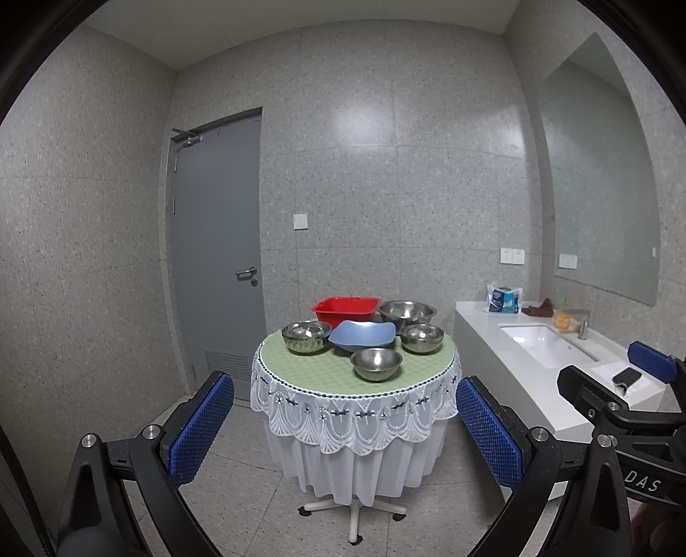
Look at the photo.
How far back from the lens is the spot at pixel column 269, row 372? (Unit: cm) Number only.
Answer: 64.2
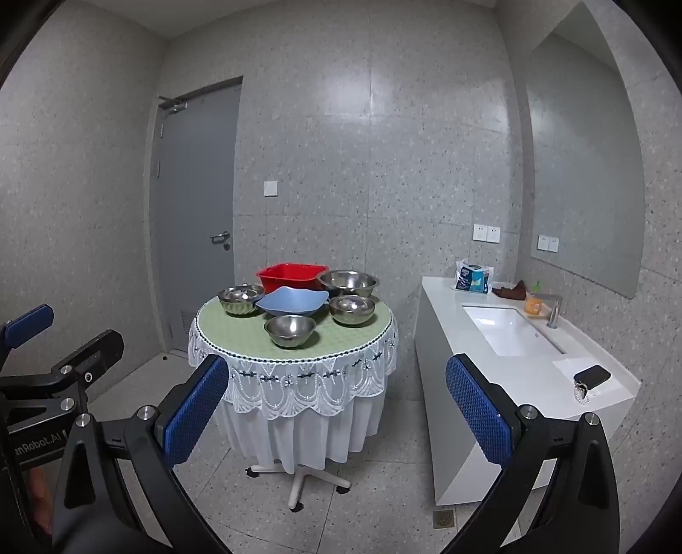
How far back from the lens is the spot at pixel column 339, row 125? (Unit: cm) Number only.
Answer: 133.2
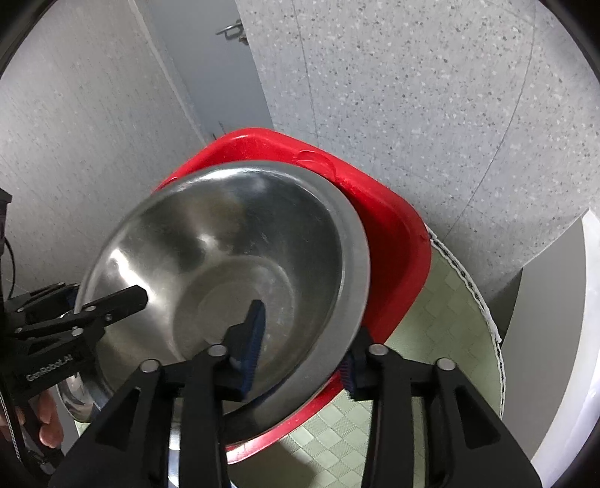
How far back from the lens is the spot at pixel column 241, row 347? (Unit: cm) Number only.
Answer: 7.7
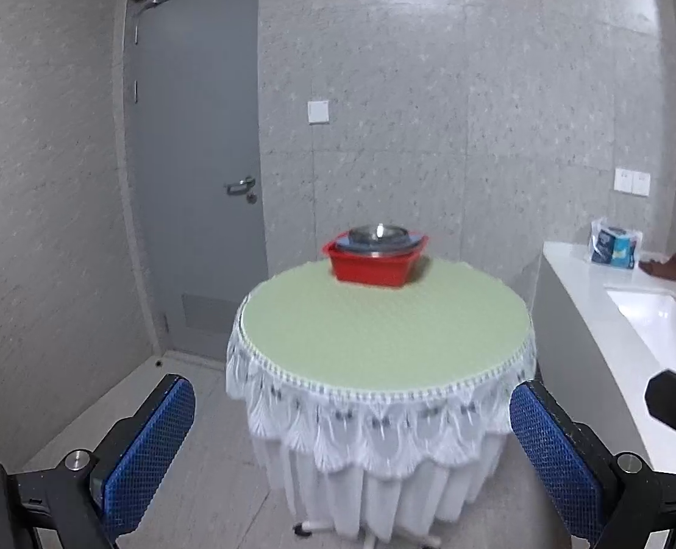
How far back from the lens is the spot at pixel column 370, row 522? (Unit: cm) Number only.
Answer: 63.0
